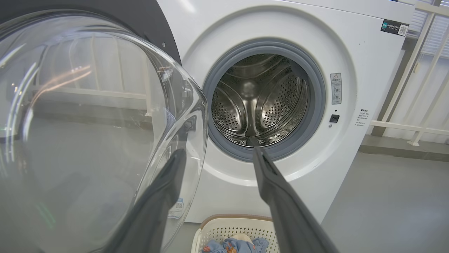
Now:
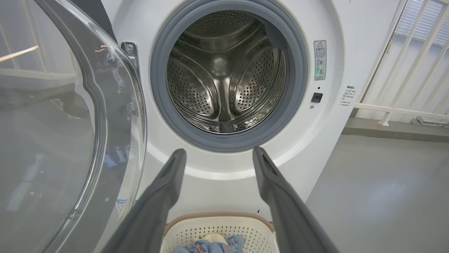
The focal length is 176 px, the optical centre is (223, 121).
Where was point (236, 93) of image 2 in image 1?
[262, 111]
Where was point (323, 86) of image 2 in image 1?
[339, 109]
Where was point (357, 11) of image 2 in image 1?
[366, 50]
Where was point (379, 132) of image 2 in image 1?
[408, 152]
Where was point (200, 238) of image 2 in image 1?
[228, 237]
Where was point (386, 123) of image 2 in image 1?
[416, 143]
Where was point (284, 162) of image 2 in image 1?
[304, 174]
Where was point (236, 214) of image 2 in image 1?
[261, 218]
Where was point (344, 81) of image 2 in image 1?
[358, 105]
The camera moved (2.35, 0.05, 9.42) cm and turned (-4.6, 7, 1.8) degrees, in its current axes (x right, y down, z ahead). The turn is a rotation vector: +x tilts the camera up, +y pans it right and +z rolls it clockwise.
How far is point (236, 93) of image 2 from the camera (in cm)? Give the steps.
In image 1: (262, 111)
Lens distortion: small
Corrected for the turn = (262, 111) rotated by (4.6, -7, -1.8) degrees = (240, 96)
Disparity in x = 240 - 236 = 4 px, too small to triangulate
Estimated depth ≈ 64.6 cm
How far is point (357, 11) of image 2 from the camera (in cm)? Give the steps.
In image 1: (366, 50)
Lens distortion: too large to triangulate
Estimated depth ≈ 29.2 cm
